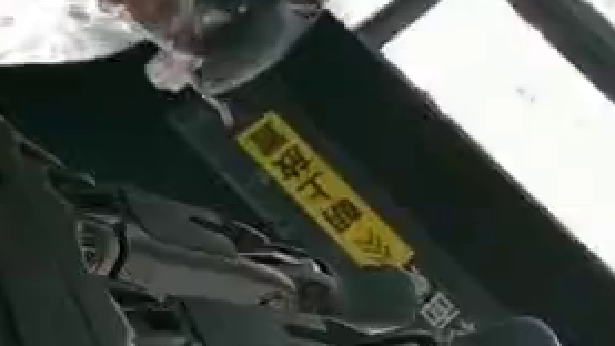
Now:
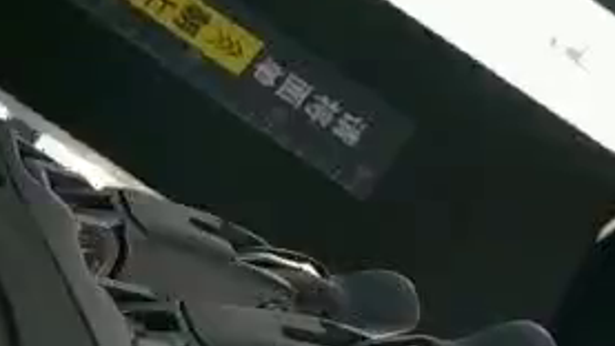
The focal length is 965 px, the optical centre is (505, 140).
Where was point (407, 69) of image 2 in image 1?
[563, 304]
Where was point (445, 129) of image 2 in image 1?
out of view
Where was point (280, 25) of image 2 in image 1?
[434, 233]
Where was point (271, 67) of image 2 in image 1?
[417, 279]
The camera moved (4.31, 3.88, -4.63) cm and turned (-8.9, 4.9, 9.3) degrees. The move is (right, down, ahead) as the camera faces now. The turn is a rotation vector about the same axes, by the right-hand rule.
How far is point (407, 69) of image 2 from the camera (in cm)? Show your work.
Match in image 1: (563, 304)
Lens distortion: small
Corrected for the turn = (563, 304) rotated by (8.9, -4.9, -9.3) degrees = (494, 148)
Parallax in x = 494 - 407 = 87 px
Pixels from centre = 494 - 505 = -11 px
Depth = (focal length × move right - pixels from centre × move ahead) / parallax = (965 × 4.31 - (-11) × (-4.63)) / 87 = (4159.15 - 50.93) / 87 = 4108.22 / 87 = 47.2 cm
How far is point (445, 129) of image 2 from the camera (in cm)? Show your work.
Match in image 1: out of view, so can't triangulate
Estimated depth ≈ 46.9 cm
